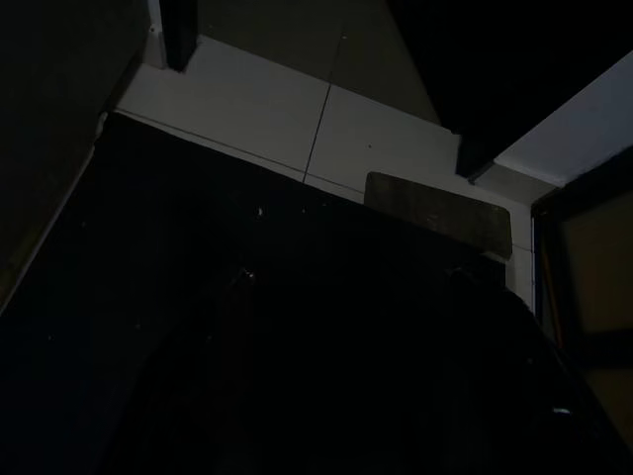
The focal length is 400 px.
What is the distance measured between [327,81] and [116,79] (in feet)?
1.719

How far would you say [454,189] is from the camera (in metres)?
1.024

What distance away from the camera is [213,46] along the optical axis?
98.8cm

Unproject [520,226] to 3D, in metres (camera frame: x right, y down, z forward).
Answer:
(0.517, -0.026, 1.044)

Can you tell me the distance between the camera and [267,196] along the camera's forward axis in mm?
872

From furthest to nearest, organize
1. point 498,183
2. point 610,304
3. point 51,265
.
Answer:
point 498,183 → point 610,304 → point 51,265

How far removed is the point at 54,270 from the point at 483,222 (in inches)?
36.63

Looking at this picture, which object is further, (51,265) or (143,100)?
(143,100)

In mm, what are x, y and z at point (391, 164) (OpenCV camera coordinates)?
(172, -176, 998)

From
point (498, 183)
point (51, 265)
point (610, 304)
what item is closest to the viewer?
point (51, 265)

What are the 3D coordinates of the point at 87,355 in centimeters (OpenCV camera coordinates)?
(-39.1, 20.0, 67.0)

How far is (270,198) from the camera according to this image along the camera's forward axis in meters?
0.872

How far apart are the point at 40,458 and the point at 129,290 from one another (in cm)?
27.6

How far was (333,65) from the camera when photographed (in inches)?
43.30

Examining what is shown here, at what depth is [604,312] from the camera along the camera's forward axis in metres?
0.855

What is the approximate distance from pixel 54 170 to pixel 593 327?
1093mm

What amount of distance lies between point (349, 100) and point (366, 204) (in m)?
0.301

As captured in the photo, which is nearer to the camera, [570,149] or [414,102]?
[570,149]

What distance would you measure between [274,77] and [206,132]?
24.3cm

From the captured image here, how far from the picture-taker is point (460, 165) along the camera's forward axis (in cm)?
104.7

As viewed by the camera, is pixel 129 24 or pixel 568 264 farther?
pixel 568 264

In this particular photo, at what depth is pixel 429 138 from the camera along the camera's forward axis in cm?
107.2

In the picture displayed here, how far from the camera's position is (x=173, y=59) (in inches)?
35.33
